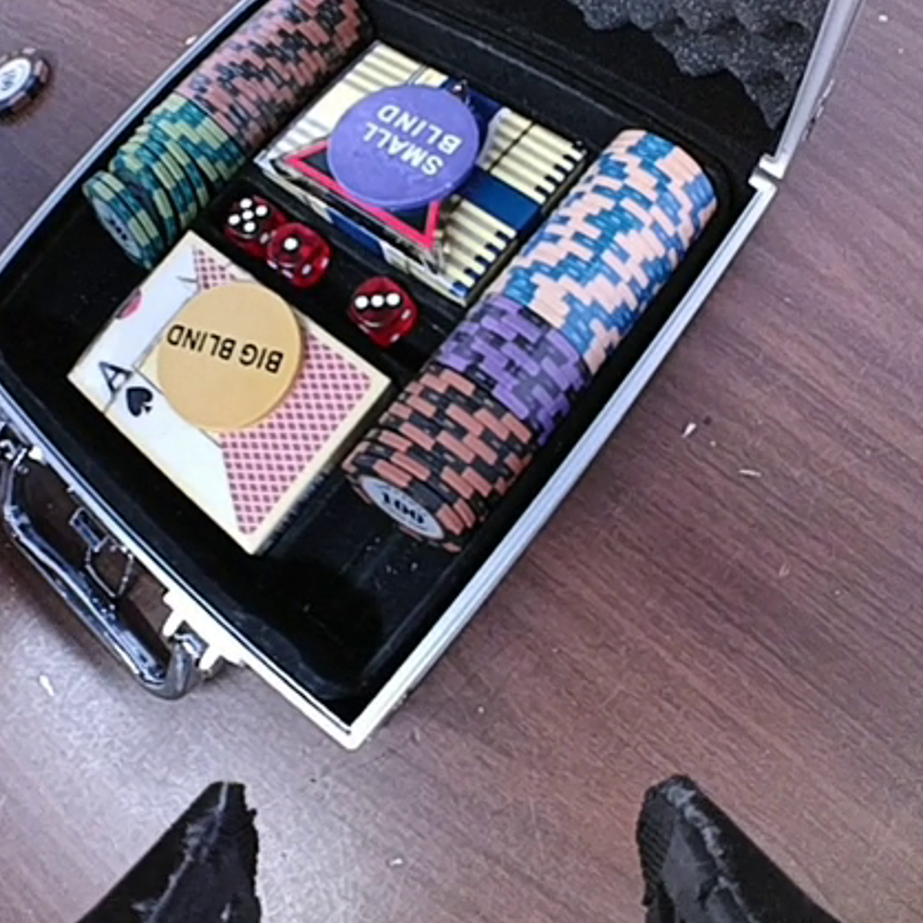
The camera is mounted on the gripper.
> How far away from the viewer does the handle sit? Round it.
about 21cm
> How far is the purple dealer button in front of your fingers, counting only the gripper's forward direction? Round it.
about 17cm
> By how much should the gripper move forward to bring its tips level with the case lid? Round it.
about 14cm
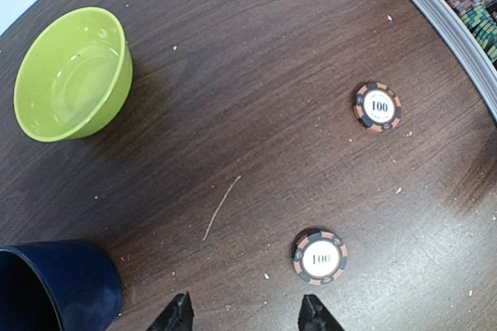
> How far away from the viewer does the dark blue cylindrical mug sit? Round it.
about 12cm
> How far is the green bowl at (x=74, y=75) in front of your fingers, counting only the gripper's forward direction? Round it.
about 16cm
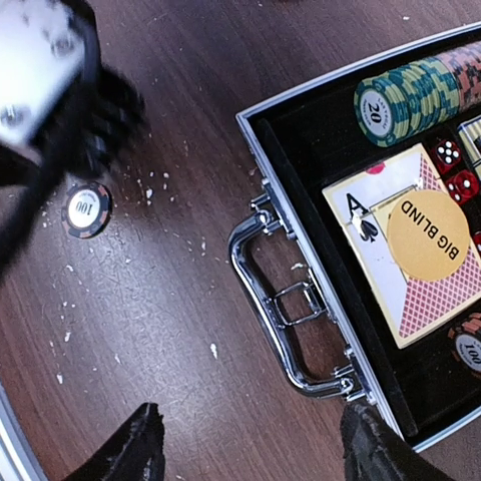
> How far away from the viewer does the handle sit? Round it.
about 17cm
